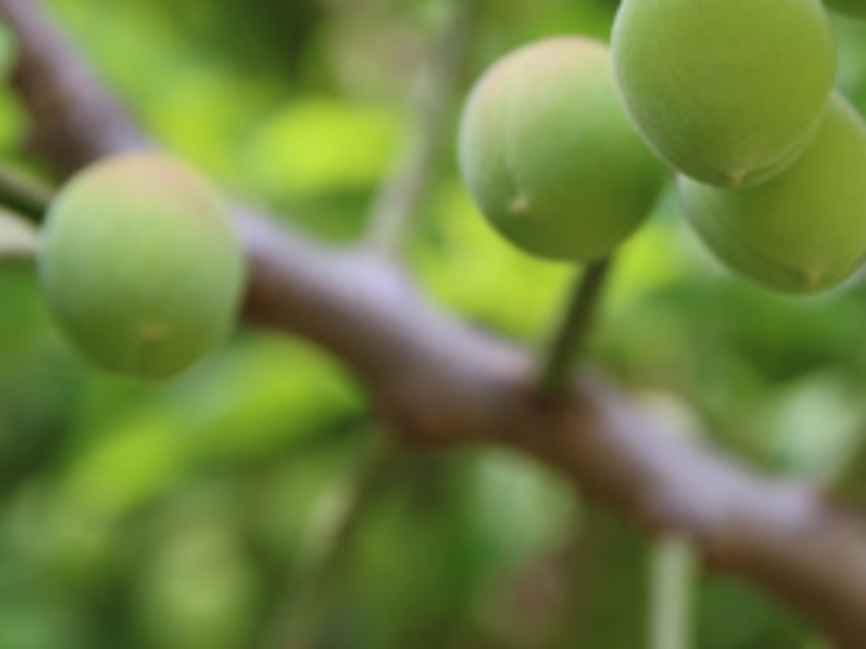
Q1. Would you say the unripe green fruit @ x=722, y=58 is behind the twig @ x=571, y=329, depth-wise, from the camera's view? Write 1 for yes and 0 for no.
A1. 0

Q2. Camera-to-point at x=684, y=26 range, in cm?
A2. 28.0

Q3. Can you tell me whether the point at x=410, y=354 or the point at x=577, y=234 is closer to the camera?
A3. point at x=577, y=234

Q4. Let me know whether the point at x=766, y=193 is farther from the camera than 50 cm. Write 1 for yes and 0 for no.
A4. 0

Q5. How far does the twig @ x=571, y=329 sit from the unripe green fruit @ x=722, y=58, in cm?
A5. 9.5

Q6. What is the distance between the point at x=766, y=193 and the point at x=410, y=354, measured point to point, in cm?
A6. 13.1

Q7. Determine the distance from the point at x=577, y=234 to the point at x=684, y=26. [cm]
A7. 4.3

